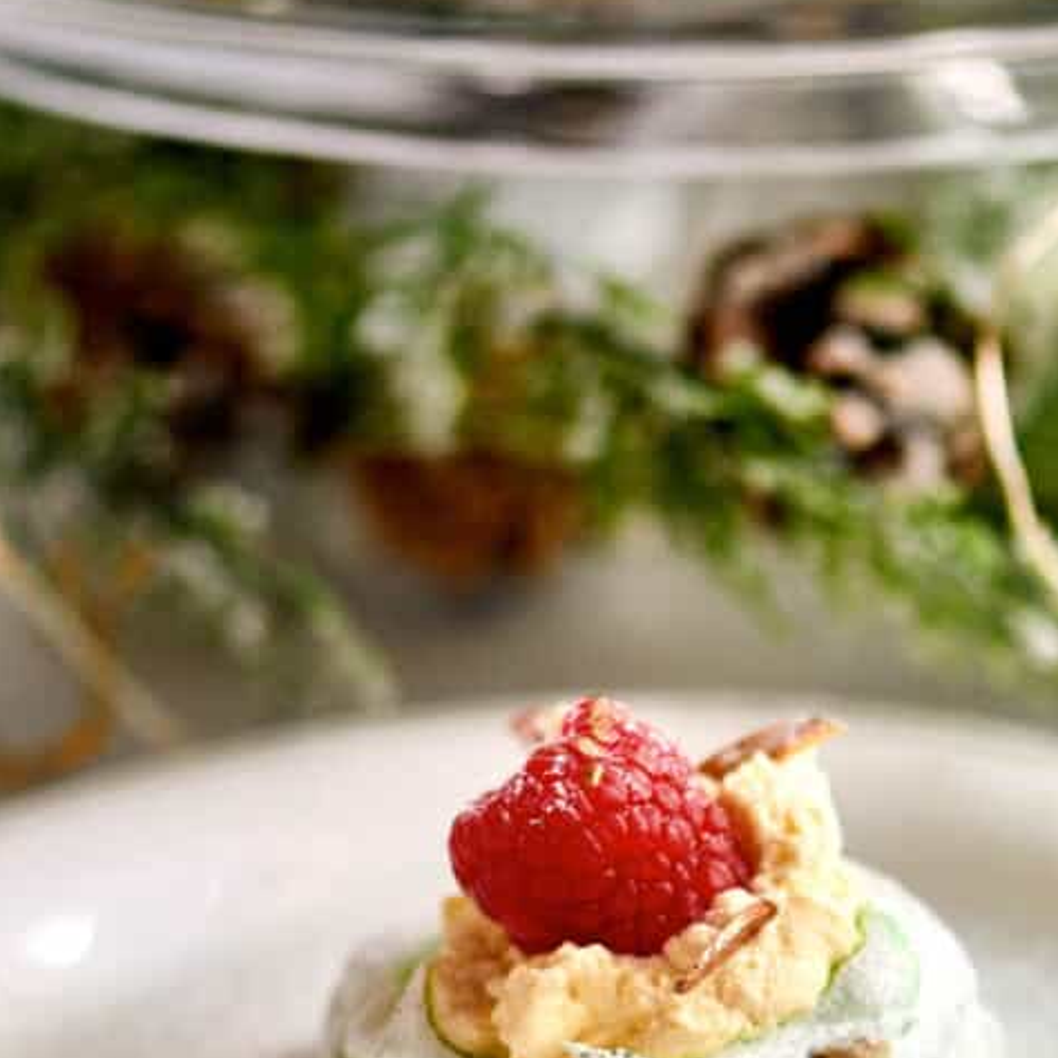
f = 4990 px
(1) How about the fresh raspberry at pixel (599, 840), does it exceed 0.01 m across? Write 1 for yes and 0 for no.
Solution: 1
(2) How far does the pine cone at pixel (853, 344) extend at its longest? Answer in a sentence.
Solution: A ruler laid along the pine cone at pixel (853, 344) would read about 0.039 m.
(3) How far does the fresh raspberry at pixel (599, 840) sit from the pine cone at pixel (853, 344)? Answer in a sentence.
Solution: The distance separating the pine cone at pixel (853, 344) and the fresh raspberry at pixel (599, 840) is roughly 0.134 m.
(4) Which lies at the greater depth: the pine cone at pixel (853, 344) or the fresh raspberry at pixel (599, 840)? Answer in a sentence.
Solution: Of the pine cone at pixel (853, 344) and the fresh raspberry at pixel (599, 840), the more distant from the viewpoint is the pine cone.
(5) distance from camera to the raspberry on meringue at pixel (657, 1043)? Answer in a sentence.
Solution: From where the picture was taken, the raspberry on meringue at pixel (657, 1043) is about 0.471 m away.
